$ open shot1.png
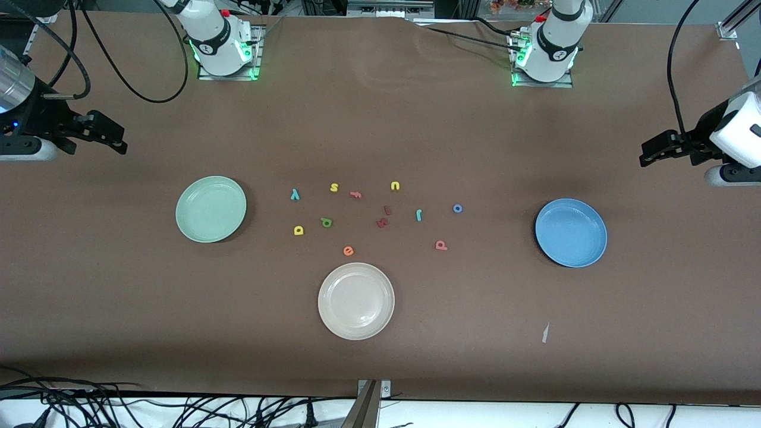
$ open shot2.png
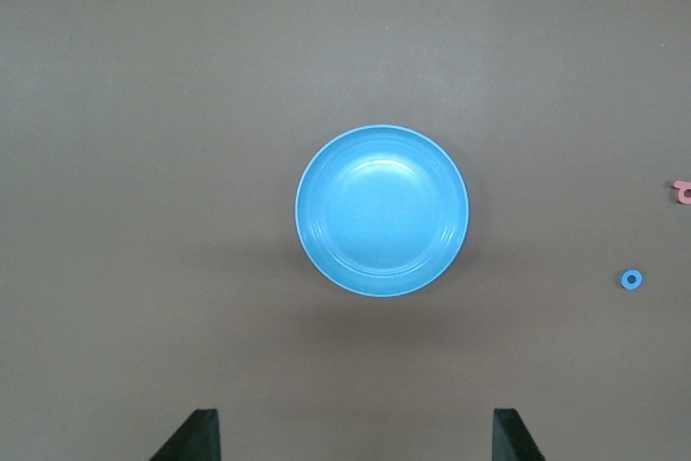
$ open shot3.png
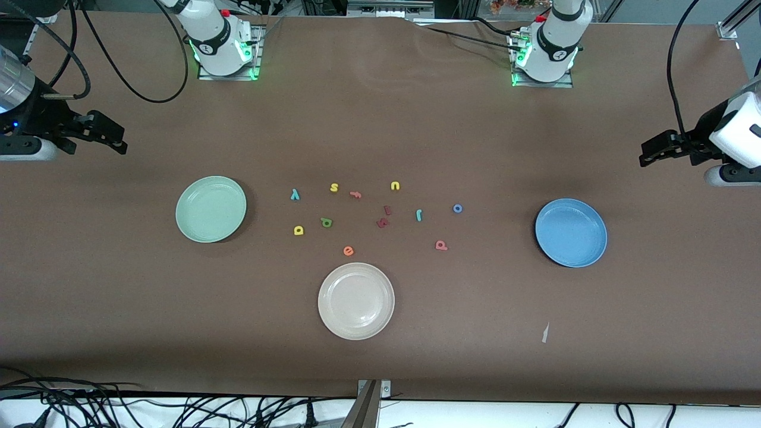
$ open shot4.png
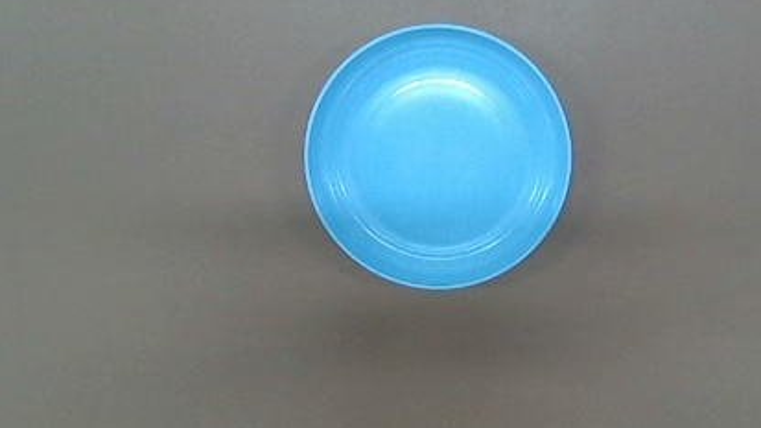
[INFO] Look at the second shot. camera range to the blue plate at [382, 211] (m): 0.545
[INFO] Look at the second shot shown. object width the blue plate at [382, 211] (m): 0.198
